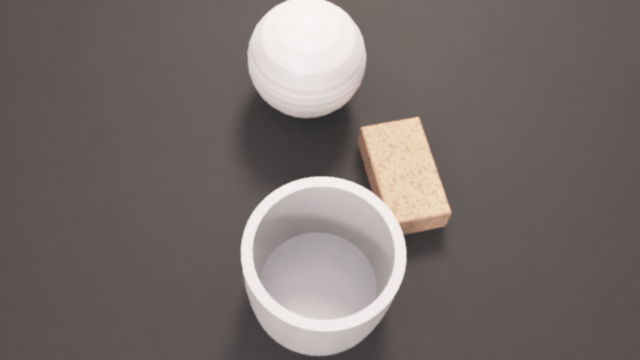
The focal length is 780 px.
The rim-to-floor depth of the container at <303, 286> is 4.4 centimetres.
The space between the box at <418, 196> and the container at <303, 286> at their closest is 0.9 centimetres.
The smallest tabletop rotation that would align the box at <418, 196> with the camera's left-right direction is 77 deg.
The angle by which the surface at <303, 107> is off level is 90 deg.
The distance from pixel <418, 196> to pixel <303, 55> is 8.3 centimetres.
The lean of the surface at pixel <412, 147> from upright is 90 deg.
